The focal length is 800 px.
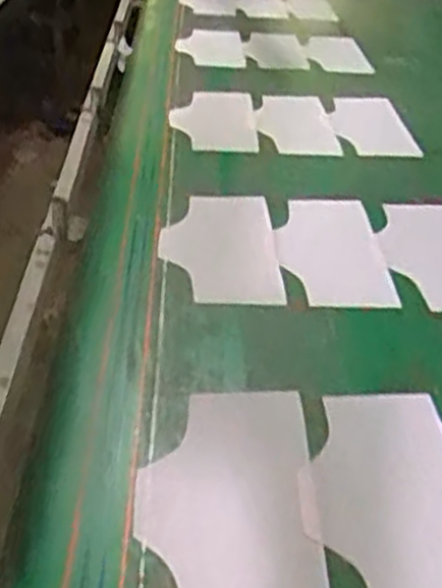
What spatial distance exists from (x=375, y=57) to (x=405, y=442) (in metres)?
1.498

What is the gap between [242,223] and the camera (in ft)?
4.083

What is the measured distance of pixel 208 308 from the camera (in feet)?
3.316

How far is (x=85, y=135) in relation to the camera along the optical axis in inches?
61.07

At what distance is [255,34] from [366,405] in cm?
142.2

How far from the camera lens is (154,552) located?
2.217ft

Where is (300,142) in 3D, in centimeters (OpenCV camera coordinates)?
(15.3, -28.5, 154.1)

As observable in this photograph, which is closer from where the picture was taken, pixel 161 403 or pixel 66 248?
pixel 161 403

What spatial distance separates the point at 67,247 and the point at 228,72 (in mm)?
894

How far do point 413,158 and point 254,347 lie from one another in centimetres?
70.1

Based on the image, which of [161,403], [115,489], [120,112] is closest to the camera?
[115,489]

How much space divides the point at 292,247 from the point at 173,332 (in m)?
0.358

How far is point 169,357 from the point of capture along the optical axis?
3.044 feet

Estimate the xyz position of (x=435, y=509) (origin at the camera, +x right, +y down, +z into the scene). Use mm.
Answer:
(202, 203, 727)

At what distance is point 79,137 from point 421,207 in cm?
64.9

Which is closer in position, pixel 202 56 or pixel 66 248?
pixel 66 248

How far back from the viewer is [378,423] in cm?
83.4

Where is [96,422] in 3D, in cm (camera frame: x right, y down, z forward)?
(-13.3, 13.8, 85.2)

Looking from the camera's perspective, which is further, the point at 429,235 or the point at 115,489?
the point at 429,235

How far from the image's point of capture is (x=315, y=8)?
2.397 meters

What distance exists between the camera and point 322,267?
1261mm

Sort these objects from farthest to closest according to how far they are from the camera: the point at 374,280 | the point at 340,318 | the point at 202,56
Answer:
the point at 202,56, the point at 374,280, the point at 340,318

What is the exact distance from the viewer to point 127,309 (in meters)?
1.043
